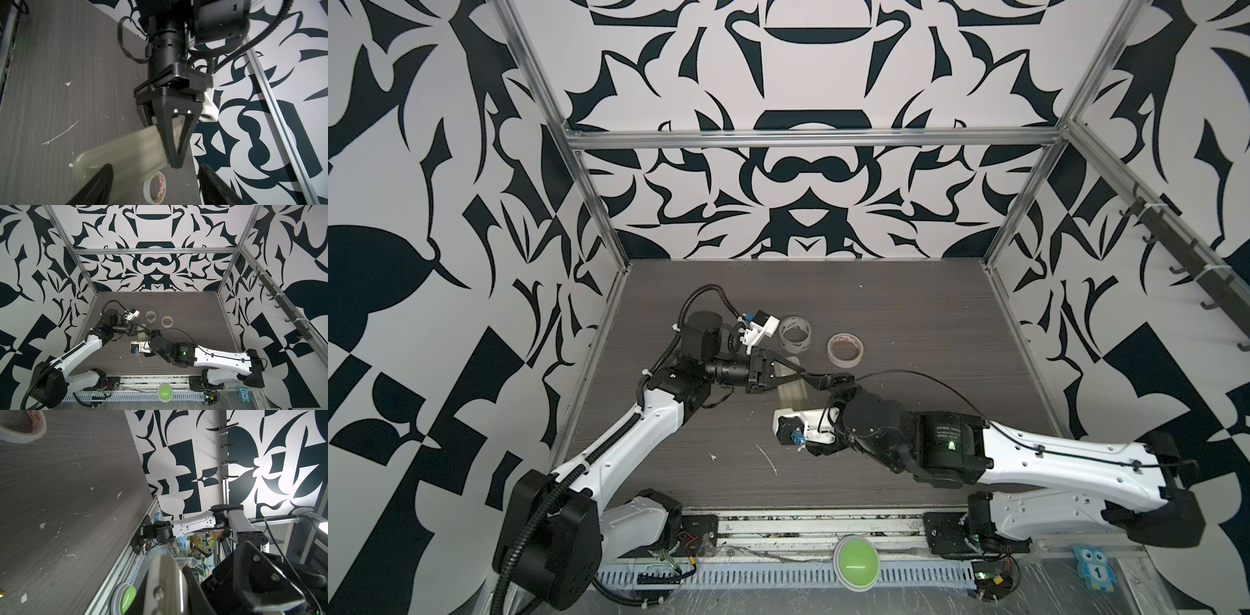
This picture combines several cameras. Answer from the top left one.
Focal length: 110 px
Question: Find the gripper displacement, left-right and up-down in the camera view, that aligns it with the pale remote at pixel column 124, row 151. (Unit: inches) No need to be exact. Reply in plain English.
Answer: It needs 1 in to the left and 0 in up.

